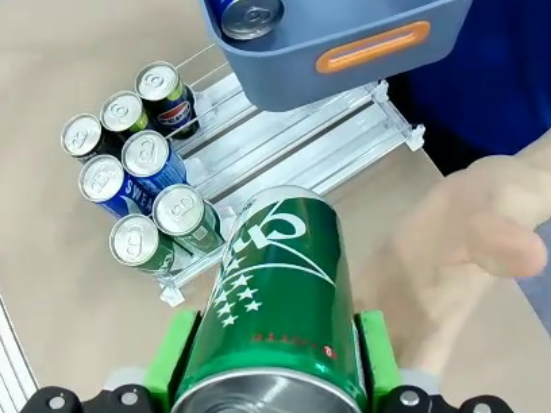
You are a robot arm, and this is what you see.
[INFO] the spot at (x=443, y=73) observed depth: 579 millimeters
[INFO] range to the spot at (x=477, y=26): 487 millimeters
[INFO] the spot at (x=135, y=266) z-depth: 459 millimeters
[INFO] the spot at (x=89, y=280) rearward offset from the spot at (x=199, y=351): 490 millimeters
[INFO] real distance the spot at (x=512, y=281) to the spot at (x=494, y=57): 272 millimeters
